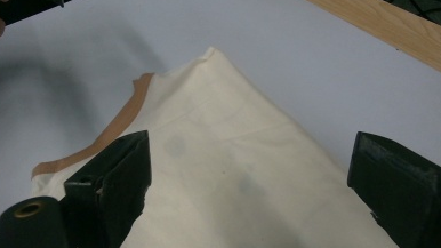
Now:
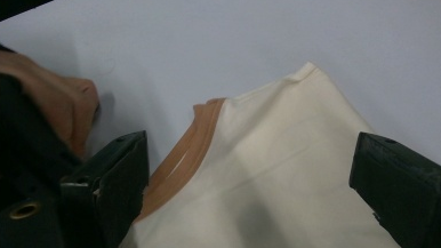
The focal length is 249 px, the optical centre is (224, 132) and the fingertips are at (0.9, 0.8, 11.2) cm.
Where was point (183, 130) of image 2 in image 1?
[125, 99]
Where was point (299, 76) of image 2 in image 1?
[206, 56]
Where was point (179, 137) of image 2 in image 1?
[123, 105]
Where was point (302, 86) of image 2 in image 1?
[208, 62]
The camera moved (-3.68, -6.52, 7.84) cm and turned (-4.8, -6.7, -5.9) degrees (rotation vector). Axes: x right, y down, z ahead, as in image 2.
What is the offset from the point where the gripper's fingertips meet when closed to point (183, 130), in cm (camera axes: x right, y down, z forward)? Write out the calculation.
In image 1: (125, 99)
Lens distortion: small
With the camera's turn undone = (125, 99) rotated by (4.8, 6.7, 5.9) degrees = (161, 71)
Shift in y = 71 - 130 = -59 px
Pixels from centre = 71 - 132 = -61 px
Depth = (focal length × move down - pixels from centre × move ahead) / shift = (249 × (-6.52) - (-61) × 7.84) / (-59) = (-1623.48 - (-478.24)) / (-59) = -1145.24 / (-59) = 19.4 cm
Right of the camera = (x - centre x) × depth / focal length = (183 - 224) × 19.4 / 249 = -3.2 cm
Down from the camera = (y - centre y) × depth / focal length = (130 - 132) × 19.4 / 249 = -0.2 cm
From the fingertips = (right, down, depth) - fingertips = (-3.2, -0.2, 19.4) - (0.9, 0.8, 11.2) = (-4.1, -1.0, 8.2) cm
Between the fingers? no
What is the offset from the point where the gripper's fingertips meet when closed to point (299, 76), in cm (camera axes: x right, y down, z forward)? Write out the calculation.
In image 1: (206, 56)
Lens distortion: small
With the camera's turn undone = (206, 56) rotated by (4.8, 6.7, 5.9) degrees = (244, 33)
Shift in x = 244 - 299 = -55 px
Pixels from centre = 244 - 224 = 20 px
Depth = (focal length × move right - pixels from centre × move ahead) / shift = (249 × (-3.68) - 20 × 7.84) / (-55) = (-916.32 - 156.8) / (-55) = -1073.12 / (-55) = 19.5 cm
Right of the camera = (x - centre x) × depth / focal length = (299 - 224) × 19.5 / 249 = 5.9 cm
Down from the camera = (y - centre y) × depth / focal length = (76 - 132) × 19.5 / 249 = -4.4 cm
From the fingertips = (right, down, depth) - fingertips = (5.9, -4.4, 19.5) - (0.9, 0.8, 11.2) = (5.0, -5.2, 8.3) cm
Between the fingers? no
